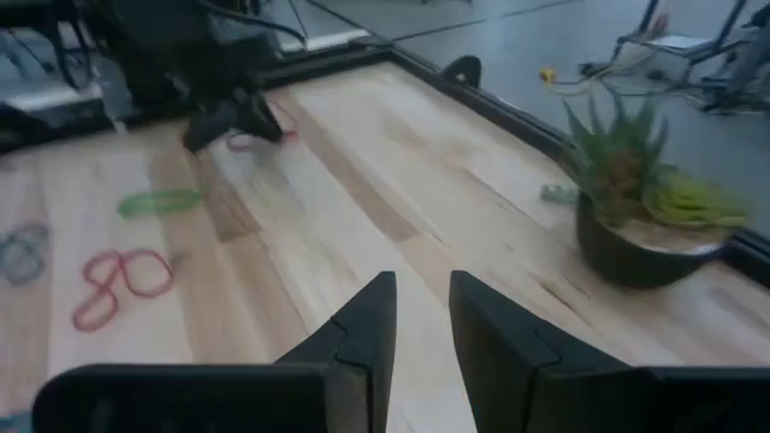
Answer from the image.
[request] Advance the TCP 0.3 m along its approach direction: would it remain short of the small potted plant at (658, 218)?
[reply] no
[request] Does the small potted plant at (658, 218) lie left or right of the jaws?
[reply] right
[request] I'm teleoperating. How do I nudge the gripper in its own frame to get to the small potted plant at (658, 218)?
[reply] 0.176 m right / 0.038 m down / 0.154 m forward
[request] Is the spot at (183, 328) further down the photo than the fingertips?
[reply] yes
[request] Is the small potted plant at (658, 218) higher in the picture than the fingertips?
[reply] yes
